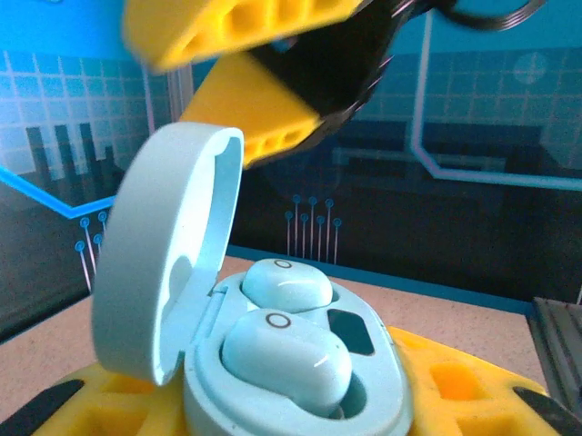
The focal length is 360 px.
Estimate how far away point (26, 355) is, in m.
0.483
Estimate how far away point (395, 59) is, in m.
0.598
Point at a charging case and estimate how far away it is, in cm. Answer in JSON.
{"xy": [136, 303], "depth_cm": 4.3}
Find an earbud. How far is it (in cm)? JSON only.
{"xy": [275, 350], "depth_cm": 5.1}
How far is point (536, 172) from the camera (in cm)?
56.1
